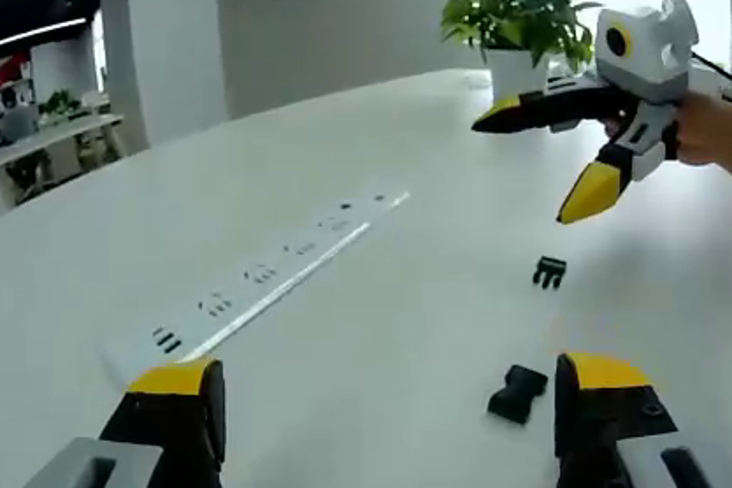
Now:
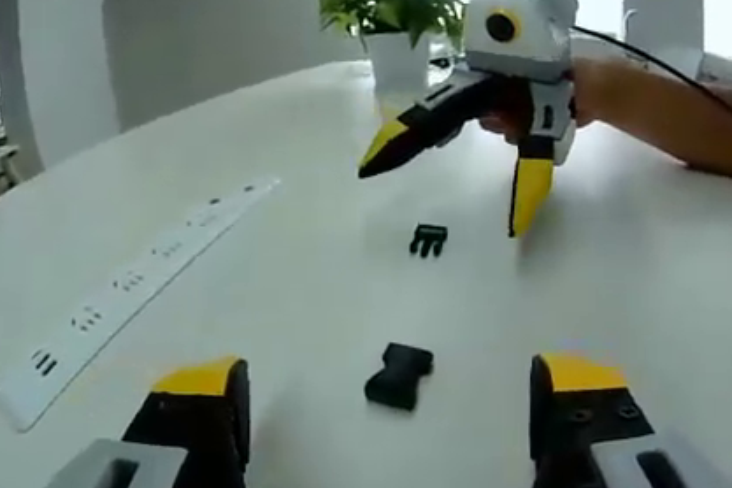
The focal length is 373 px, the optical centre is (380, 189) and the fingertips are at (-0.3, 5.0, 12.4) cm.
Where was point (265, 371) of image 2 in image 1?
[393, 377]
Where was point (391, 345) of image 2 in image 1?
[514, 366]
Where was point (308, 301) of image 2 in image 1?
[437, 317]
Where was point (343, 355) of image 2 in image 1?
[467, 371]
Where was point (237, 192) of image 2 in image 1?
[367, 200]
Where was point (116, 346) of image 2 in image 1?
[246, 336]
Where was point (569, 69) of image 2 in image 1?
[682, 98]
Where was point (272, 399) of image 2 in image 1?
[388, 405]
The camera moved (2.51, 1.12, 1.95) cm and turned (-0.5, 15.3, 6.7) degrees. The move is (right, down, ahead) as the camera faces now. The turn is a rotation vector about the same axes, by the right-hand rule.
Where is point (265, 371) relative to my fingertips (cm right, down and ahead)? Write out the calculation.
In image 1: (393, 377)
Lens distortion: too large to triangulate
Estimated depth ≈ 14.5 cm
Right of the camera ≈ -5.0 cm
Down from the camera ≈ 8.0 cm
Offset = (right, down, depth) - fingertips = (-5.0, 8.0, 14.5) - (-0.3, 5.0, 12.4) = (-4.7, 3.0, 2.1) cm
Would the fingertips close on that exact spot? no
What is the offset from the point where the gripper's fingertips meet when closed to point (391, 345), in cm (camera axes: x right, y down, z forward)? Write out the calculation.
In image 1: (514, 366)
Lens distortion: too large to triangulate
Estimated depth ≈ 14.9 cm
Right of the camera ≈ 0.5 cm
Down from the camera ≈ 6.6 cm
Offset = (right, down, depth) - fingertips = (0.5, 6.6, 14.9) - (-0.3, 5.0, 12.4) = (0.8, 1.6, 2.5) cm
Would the fingertips close on that exact spot? no
